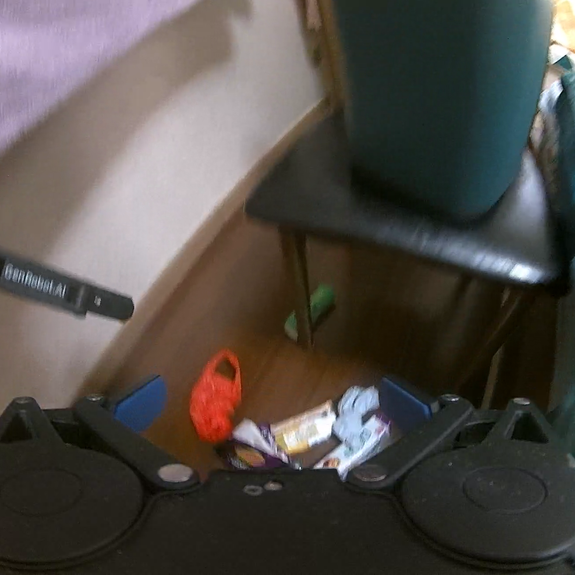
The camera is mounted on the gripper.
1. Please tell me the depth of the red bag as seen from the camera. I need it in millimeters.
718
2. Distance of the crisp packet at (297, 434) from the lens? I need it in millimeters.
631
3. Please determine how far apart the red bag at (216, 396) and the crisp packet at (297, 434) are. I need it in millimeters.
205
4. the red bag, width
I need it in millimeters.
112
